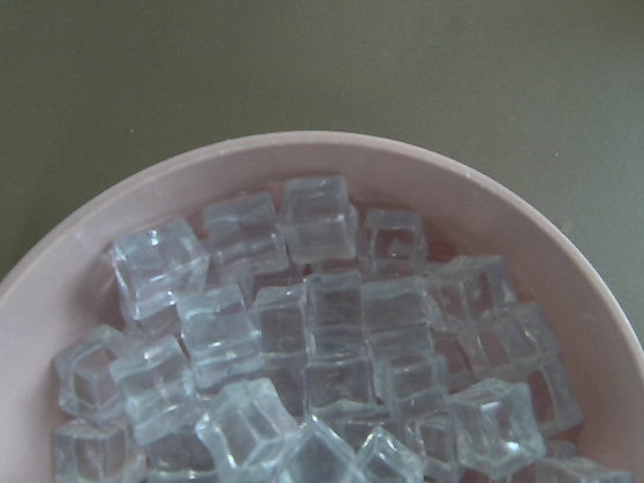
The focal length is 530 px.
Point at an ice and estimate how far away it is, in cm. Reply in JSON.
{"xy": [160, 263], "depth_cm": 16.5}
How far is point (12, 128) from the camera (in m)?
0.231
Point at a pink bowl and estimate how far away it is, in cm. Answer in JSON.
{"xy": [58, 293], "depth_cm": 15.3}
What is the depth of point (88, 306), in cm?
16.8
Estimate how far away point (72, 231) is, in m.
0.137
